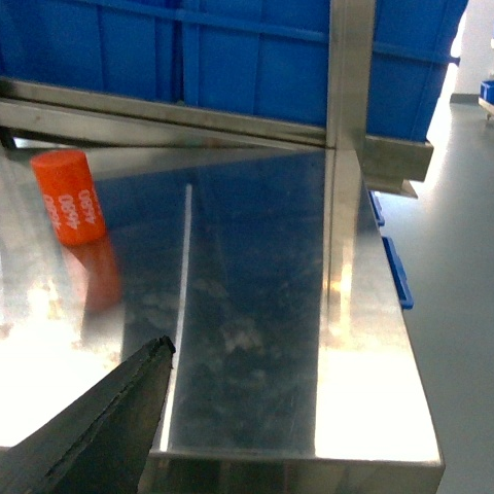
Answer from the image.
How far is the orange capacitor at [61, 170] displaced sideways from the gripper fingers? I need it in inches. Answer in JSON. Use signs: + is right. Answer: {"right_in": -9.0}
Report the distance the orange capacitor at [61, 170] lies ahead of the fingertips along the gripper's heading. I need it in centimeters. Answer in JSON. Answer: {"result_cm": 28.3}
